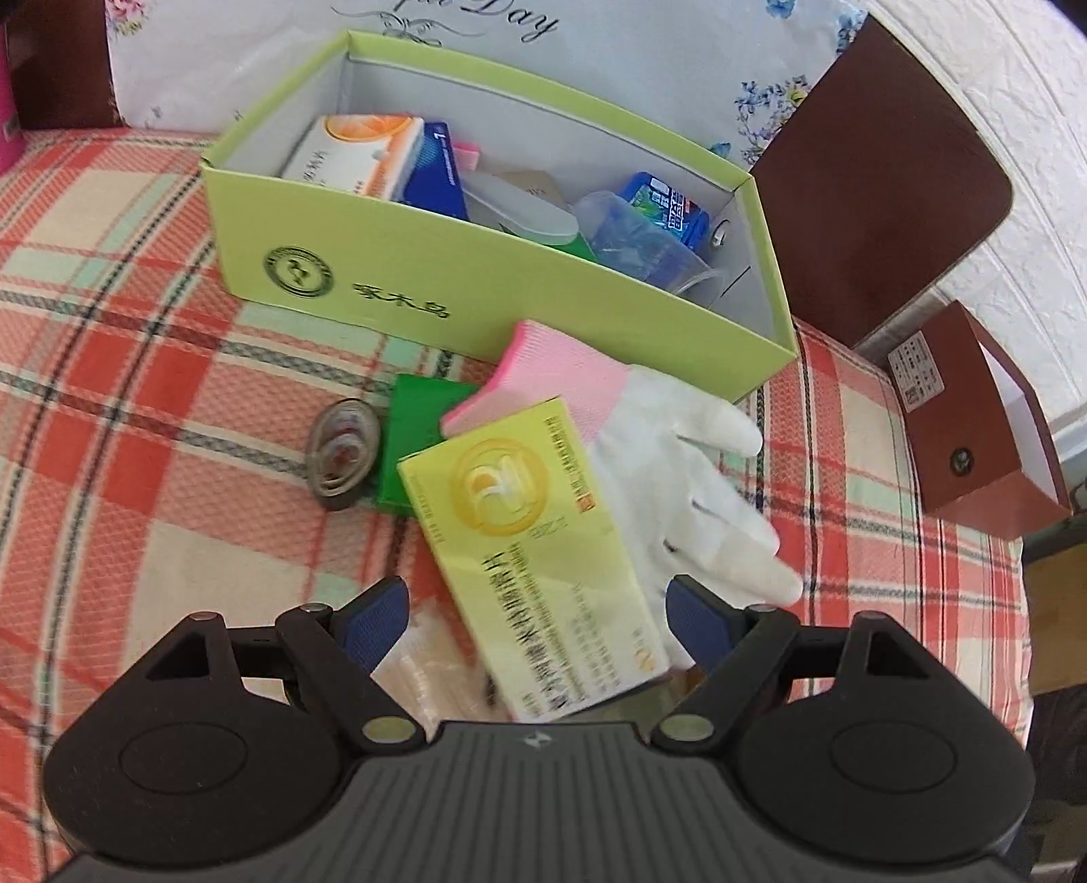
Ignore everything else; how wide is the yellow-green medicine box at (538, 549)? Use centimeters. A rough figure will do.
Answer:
7 cm.
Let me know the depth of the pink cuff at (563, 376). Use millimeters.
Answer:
218 mm.
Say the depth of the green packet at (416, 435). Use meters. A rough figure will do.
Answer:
0.21 m.
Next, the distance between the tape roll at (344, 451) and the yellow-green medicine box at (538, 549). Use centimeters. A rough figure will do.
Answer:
9 cm.
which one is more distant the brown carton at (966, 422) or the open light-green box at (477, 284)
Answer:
The brown carton.
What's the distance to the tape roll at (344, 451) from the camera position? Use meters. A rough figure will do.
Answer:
0.20 m.
